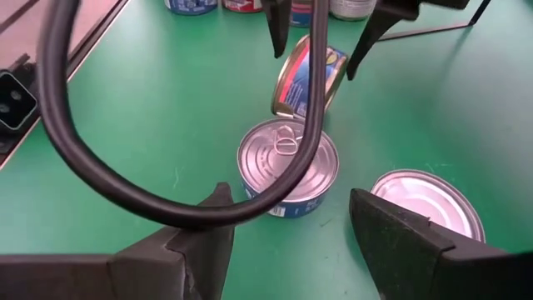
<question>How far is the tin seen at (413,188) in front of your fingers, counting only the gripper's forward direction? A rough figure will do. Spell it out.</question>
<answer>Ten centimetres.</answer>
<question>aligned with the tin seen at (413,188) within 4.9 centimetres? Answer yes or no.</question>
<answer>No.</answer>
